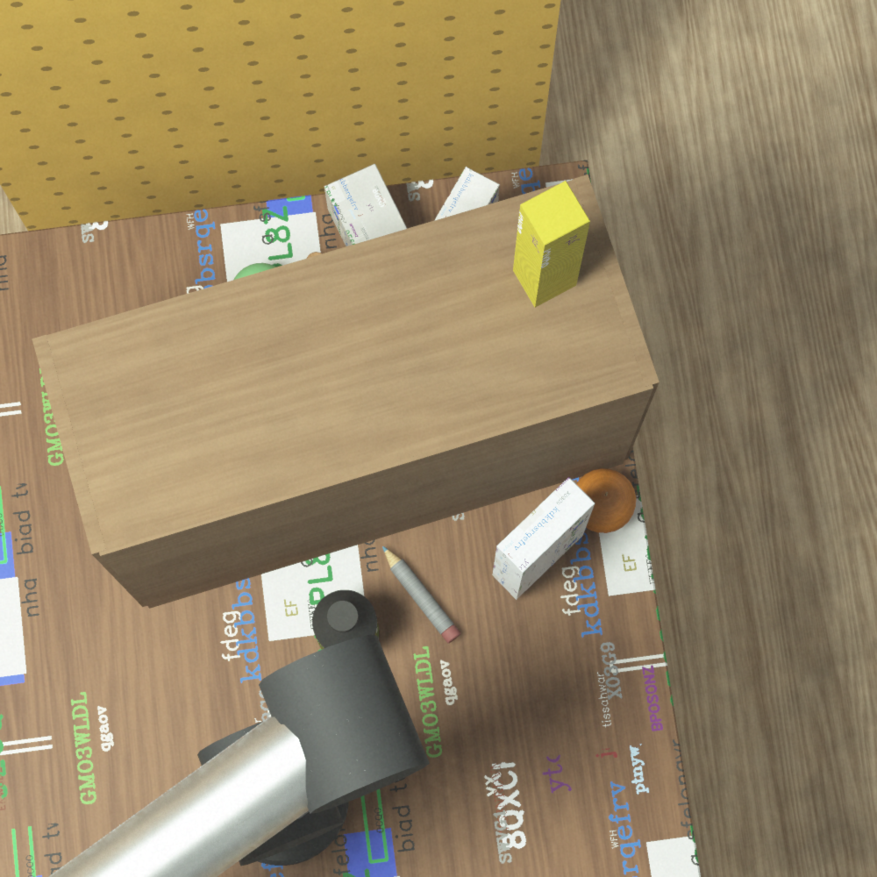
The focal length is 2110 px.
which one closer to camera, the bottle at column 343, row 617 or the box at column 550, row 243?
The box.
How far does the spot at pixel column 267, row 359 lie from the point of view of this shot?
About 6.3 feet.
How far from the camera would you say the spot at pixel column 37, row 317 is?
About 7.4 feet.
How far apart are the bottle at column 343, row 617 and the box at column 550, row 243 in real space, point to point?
About 1.6 feet.
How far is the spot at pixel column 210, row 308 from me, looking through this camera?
About 6.3 feet.
